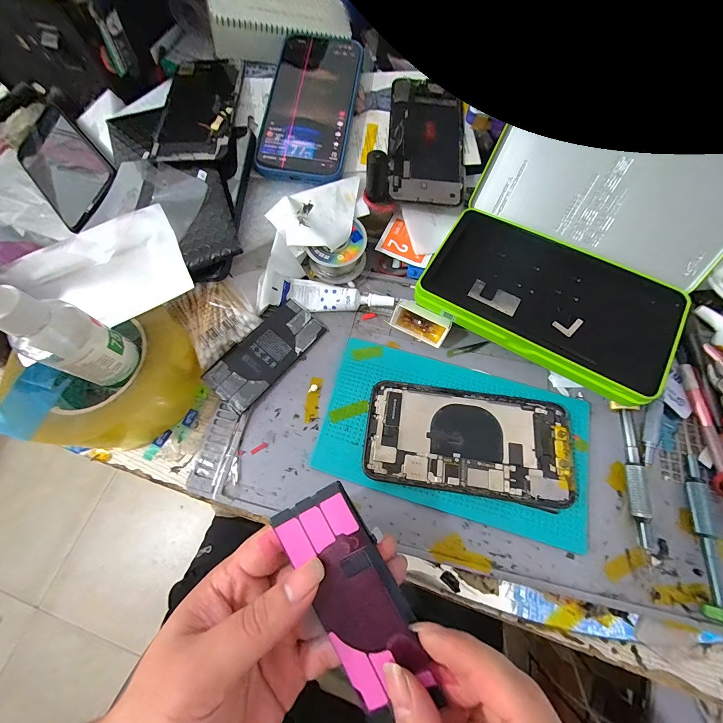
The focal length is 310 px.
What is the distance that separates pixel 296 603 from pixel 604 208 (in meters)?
0.355

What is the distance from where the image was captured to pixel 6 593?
82.8 cm

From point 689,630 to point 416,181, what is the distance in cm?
38.4

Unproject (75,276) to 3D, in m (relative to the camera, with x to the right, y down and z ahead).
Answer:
(-0.222, -0.066, 0.241)

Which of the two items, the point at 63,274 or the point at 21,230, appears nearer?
the point at 63,274

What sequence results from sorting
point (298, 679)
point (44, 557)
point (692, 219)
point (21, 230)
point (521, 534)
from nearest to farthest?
point (298, 679) < point (521, 534) < point (692, 219) < point (21, 230) < point (44, 557)

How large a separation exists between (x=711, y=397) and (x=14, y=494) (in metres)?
1.536

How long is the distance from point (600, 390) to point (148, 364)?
333 millimetres

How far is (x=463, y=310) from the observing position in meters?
0.253

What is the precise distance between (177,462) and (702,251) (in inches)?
17.38

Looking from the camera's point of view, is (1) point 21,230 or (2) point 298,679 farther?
(1) point 21,230

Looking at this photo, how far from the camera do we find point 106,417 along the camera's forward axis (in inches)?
8.82

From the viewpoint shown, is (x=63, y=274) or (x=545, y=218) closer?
(x=63, y=274)

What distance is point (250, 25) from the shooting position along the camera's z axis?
31.0 centimetres

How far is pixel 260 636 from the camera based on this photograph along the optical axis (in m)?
0.143

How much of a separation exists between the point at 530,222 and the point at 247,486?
0.327 m

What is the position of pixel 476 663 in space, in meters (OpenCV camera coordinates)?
(0.051, 0.133, 0.137)

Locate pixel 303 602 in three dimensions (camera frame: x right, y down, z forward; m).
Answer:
(-0.029, 0.119, 0.153)

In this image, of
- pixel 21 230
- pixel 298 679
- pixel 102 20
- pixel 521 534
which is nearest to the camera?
pixel 298 679

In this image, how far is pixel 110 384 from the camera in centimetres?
22.3

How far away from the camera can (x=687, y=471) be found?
228 mm

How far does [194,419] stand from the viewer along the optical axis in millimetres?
255

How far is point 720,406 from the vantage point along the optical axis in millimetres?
234
